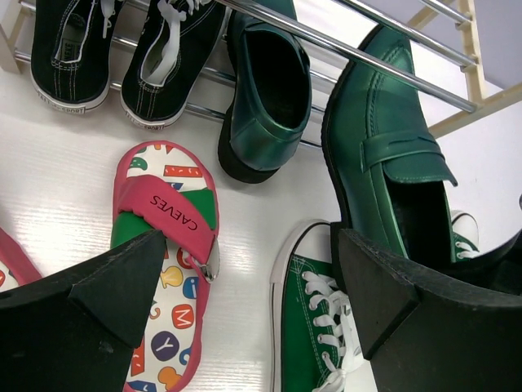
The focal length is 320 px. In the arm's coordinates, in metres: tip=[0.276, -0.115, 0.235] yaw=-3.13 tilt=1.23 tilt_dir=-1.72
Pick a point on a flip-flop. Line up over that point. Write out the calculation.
Flip-flop: pixel (164, 187)
Where the gripper would land: (178, 270)
Error right in the picture ≈ -0.026 m
Error up in the picture ≈ 0.068 m
Picture right, in the arm's axes = (cos(yaw), sin(yaw)) = (cos(-3.13), sin(-3.13)) = (-1.000, -0.012)
Picture up, in the arm's axes = (-sin(yaw), cos(yaw)) = (0.012, -1.000)
Move = error right · picture right + error up · picture up = -0.026 · (-1.000, -0.012) + 0.068 · (0.012, -1.000) = (0.027, -0.068) m
Goal = tip + move = (0.276, -0.115) + (0.027, -0.068) = (0.303, -0.183) m
Distance to move = √(0.027² + (-0.068)²) = 0.073 m
Lined up before the move (within 0.02 m)? 0.073 ≥ 0.02, so no
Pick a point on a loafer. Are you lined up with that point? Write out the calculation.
Loafer: pixel (388, 171)
Where the gripper would land: (178, 270)
Error right in the picture ≈ 0.159 m
Error up in the picture ≈ 0.082 m
Picture right, in the arm's axes = (cos(yaw), sin(yaw)) = (cos(-3.13), sin(-3.13)) = (-1.000, -0.012)
Picture up, in the arm's axes = (-sin(yaw), cos(yaw)) = (0.012, -1.000)
Move = error right · picture right + error up · picture up = 0.159 · (-1.000, -0.012) + 0.082 · (0.012, -1.000) = (-0.158, -0.084) m
Goal = tip + move = (0.276, -0.115) + (-0.158, -0.084) = (0.118, -0.199) m
Distance to move = √((-0.158)² + (-0.084)²) = 0.179 m
Lined up (within 0.02 m)? 0.179 ≥ 0.02, so no
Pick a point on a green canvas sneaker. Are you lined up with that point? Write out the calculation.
Green canvas sneaker: pixel (318, 355)
Where the gripper would land: (178, 270)
Error right in the picture ≈ 0.146 m
Error up in the picture ≈ -0.085 m
Picture right, in the arm's axes = (cos(yaw), sin(yaw)) = (cos(-3.13), sin(-3.13)) = (-1.000, -0.012)
Picture up, in the arm's axes = (-sin(yaw), cos(yaw)) = (0.012, -1.000)
Move = error right · picture right + error up · picture up = 0.146 · (-1.000, -0.012) + (-0.085) · (0.012, -1.000) = (-0.147, 0.083) m
Goal = tip + move = (0.276, -0.115) + (-0.147, 0.083) = (0.129, -0.032) m
Distance to move = √((-0.147)² + 0.083²) = 0.169 m
Lined up (within 0.02 m)? 0.169 ≥ 0.02, so no
